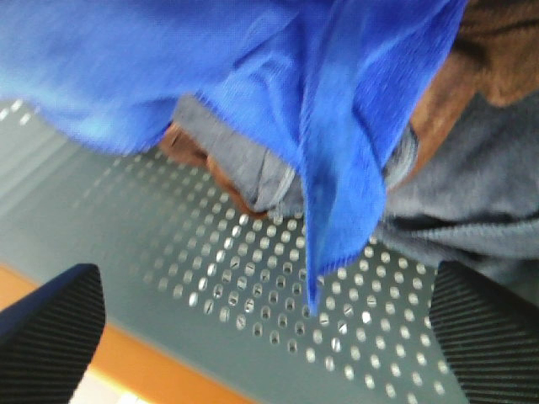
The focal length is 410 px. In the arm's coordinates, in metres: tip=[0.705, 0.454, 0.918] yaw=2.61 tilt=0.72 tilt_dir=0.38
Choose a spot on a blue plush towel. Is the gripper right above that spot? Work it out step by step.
Blue plush towel: at (253, 76)
Going straight down, the gripper lands at: (388, 81)
Error right in the image ~ -0.065 m
Error up in the image ~ -0.020 m
Image right, in the arm's axes = (cos(yaw), sin(yaw)) = (cos(2.61), sin(2.61)) = (-0.862, 0.507)
Image up, in the arm's axes = (-sin(yaw), cos(yaw)) = (-0.507, -0.862)
Move = error right * image right + error up * image up = -0.065 * (-0.862, 0.507) + (-0.020) * (-0.507, -0.862) = (0.066, -0.016) m
New position = tip + move = (0.705, 0.454) + (0.066, -0.016) = (0.771, 0.438) m
Length of the move = sqrt(0.066**2 + (-0.016)**2) = 0.068 m
Lined up (within 0.02 m)? 0.068 >= 0.02, so no
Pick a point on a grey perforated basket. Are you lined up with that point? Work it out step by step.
Grey perforated basket: at (253, 287)
Going straight down, the gripper lands at: (388, 81)
Error right in the image ~ -0.030 m
Error up in the image ~ -0.122 m
Image right, in the arm's axes = (cos(yaw), sin(yaw)) = (cos(2.61), sin(2.61)) = (-0.862, 0.507)
Image up, in the arm's axes = (-sin(yaw), cos(yaw)) = (-0.507, -0.862)
Move = error right * image right + error up * image up = -0.030 * (-0.862, 0.507) + (-0.122) * (-0.507, -0.862) = (0.088, 0.090) m
New position = tip + move = (0.705, 0.454) + (0.088, 0.090) = (0.793, 0.544) m
Length of the move = sqrt(0.088**2 + 0.090**2) = 0.126 m
Lined up (within 0.02 m)? 0.126 >= 0.02, so no
